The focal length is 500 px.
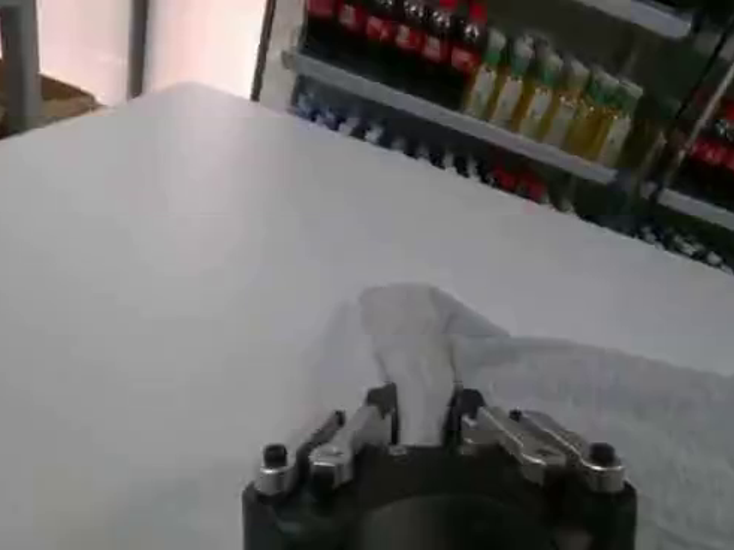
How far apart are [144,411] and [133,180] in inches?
7.75

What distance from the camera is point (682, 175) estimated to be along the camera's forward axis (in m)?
1.265

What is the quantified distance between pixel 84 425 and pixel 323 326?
0.382 feet

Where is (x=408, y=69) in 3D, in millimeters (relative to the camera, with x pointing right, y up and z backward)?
(109, 531, -1274)

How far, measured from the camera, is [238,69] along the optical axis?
1.866 metres

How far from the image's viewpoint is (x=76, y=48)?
1924 mm

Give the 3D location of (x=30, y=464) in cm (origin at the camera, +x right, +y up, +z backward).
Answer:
(-10.5, -5.9, -15.8)

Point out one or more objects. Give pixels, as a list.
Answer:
- grey clothes (413, 351)

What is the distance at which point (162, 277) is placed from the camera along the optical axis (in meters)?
0.256

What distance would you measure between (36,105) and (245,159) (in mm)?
799

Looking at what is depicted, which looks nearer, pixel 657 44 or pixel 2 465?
pixel 2 465

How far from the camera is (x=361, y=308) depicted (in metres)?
0.283

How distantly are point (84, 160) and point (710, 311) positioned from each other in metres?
0.536

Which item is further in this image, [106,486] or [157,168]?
[157,168]

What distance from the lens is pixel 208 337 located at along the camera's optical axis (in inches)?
9.01

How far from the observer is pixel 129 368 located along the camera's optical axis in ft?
0.660

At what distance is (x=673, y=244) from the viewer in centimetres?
134.8

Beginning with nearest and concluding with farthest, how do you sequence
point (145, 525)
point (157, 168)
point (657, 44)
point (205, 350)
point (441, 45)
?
point (145, 525), point (205, 350), point (157, 168), point (441, 45), point (657, 44)
